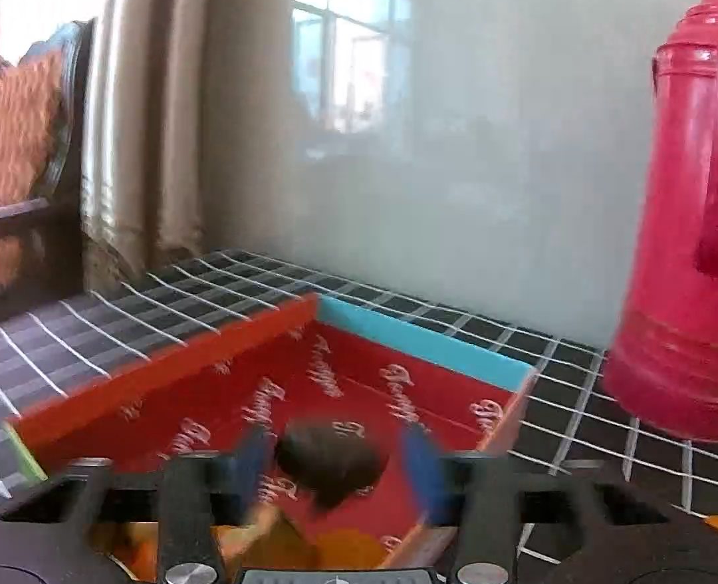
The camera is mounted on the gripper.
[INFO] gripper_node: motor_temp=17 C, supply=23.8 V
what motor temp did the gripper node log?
17 C

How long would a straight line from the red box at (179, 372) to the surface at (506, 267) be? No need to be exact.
366mm

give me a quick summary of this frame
A gripper with blue-tipped fingers is over an open box with a blurry dark brown object between the fingers, on a table near a curtain and a tall pinkish-red jug-like container.

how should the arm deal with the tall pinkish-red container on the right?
Keep it upright and move slowly around it so it doesn't get knocked over.

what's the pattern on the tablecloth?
It's a dark cloth with a grid of white lines.

